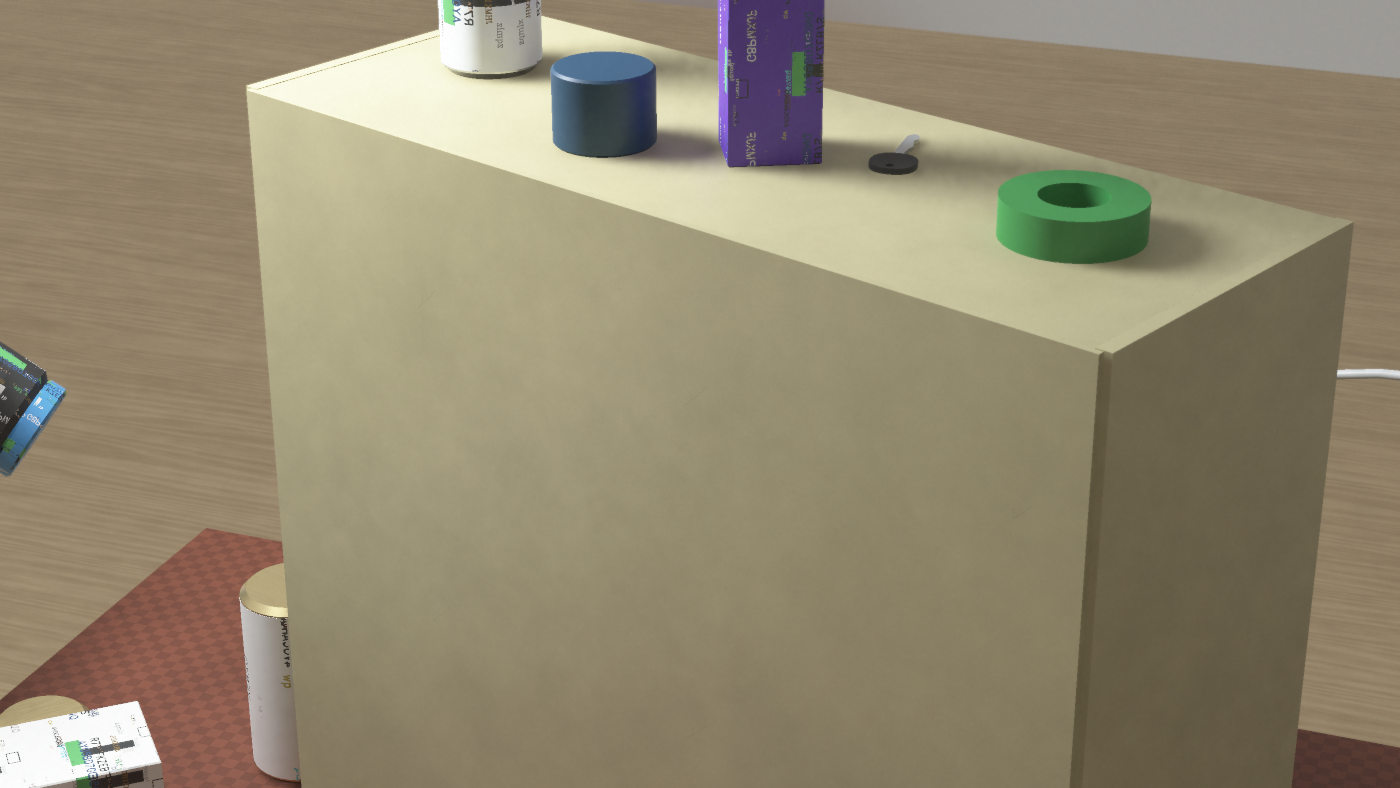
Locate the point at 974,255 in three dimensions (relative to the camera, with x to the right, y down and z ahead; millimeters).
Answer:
(117, -59, 1089)

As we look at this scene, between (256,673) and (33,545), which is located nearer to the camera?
(256,673)

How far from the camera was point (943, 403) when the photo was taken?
3.457 feet

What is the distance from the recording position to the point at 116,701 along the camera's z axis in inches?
64.36

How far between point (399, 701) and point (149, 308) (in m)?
3.204

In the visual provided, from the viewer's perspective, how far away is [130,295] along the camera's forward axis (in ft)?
14.844

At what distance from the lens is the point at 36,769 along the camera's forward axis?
128.9cm

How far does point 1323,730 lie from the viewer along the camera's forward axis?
3.196 meters

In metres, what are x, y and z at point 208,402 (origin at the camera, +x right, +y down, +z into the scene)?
(-0.793, 0.014, 4.107)

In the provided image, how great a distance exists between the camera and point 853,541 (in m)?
1.114

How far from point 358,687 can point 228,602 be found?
373 millimetres

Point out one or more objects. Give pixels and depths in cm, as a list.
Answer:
- cylinder (604, 104): 119.3 cm
- key (896, 159): 119.3 cm

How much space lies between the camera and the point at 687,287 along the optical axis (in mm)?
1133

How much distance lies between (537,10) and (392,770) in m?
0.426

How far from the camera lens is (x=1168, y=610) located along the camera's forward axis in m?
1.090

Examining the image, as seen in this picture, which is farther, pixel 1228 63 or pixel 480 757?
pixel 1228 63

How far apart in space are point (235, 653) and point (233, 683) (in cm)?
3.9
